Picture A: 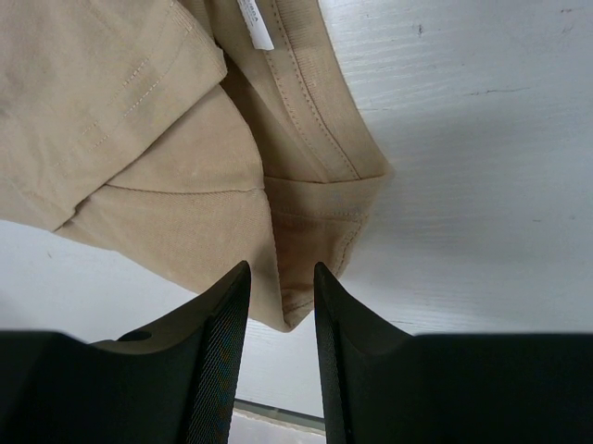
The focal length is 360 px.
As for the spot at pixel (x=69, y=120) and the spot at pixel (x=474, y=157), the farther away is the spot at pixel (x=69, y=120).
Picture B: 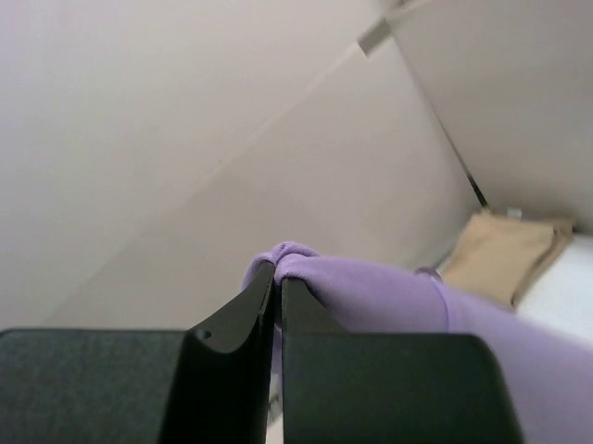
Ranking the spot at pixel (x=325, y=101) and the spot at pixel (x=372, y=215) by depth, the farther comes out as the spot at pixel (x=372, y=215).
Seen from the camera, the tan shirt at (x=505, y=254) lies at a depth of 0.780 m.
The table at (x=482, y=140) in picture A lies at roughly 0.135 m from the camera.
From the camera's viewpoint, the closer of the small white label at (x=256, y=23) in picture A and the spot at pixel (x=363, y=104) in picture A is the small white label at (x=256, y=23) in picture A.
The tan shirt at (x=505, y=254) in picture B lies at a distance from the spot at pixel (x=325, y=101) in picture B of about 0.508 m.
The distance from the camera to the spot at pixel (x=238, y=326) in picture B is 0.082 m.
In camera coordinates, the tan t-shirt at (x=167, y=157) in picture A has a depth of 0.159 m.
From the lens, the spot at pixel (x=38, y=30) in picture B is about 0.577 m away.
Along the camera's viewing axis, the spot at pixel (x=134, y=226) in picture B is 0.706 m out.
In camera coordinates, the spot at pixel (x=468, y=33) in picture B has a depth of 0.603 m.
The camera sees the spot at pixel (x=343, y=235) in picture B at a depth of 0.859 m.
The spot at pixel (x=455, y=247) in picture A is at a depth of 0.170 m.
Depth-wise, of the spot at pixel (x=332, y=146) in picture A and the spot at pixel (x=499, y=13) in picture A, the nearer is the spot at pixel (x=499, y=13) in picture A.
